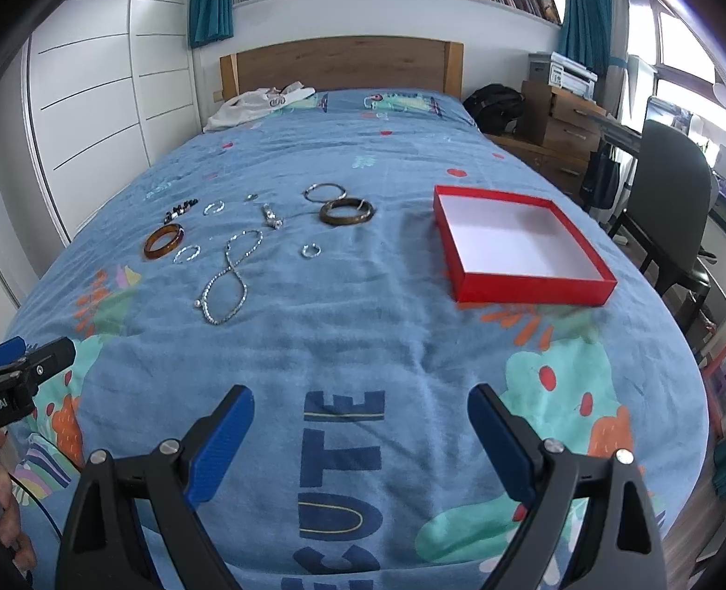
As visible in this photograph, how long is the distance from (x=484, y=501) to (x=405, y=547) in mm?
61

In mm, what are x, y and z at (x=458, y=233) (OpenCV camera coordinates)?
(126, -82, 360)

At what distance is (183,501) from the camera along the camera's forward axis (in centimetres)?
4.3

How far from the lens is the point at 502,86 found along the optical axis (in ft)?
4.142

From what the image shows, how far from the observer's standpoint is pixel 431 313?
257 mm

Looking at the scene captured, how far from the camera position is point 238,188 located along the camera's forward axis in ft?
1.602

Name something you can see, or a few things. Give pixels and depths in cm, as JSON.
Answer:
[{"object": "red box", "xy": [518, 241], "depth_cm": 34.9}]

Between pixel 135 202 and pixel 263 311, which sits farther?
pixel 135 202

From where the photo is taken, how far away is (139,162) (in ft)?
3.462

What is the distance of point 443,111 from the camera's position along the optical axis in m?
1.149

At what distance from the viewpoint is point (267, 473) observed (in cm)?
16.2

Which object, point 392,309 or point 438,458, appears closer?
point 438,458

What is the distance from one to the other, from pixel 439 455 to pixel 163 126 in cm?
197.8

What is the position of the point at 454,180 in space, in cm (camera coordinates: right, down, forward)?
(17.7, -22.3, 50.3)

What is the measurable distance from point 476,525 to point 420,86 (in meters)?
1.942

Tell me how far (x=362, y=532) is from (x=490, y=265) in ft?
0.972

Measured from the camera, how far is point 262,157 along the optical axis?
614 mm

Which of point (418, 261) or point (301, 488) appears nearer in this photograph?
point (301, 488)
